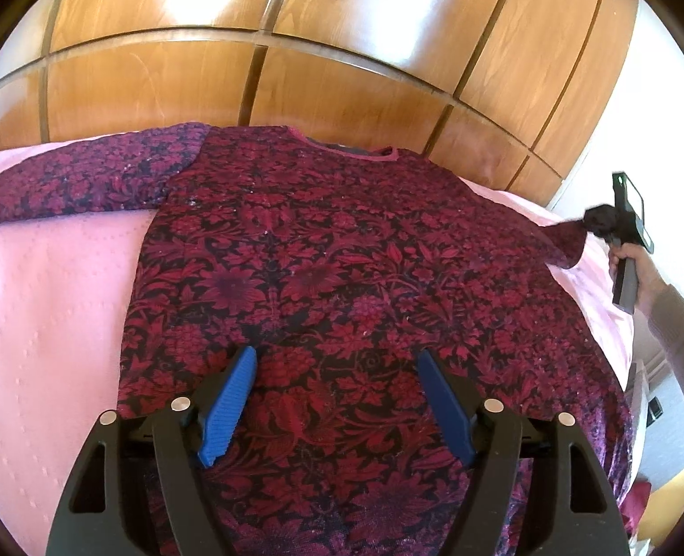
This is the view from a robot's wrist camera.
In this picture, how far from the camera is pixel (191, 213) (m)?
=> Roughly 0.160 m from the viewpoint.
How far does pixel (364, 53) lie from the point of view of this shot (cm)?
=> Close to 34.6 cm.
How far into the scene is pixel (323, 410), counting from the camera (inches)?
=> That's 4.0 in.
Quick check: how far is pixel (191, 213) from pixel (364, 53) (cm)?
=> The distance is about 40.2 cm.
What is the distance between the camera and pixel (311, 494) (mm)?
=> Pixel (311, 494) sits about 78 mm away.
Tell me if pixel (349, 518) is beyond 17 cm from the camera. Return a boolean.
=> False
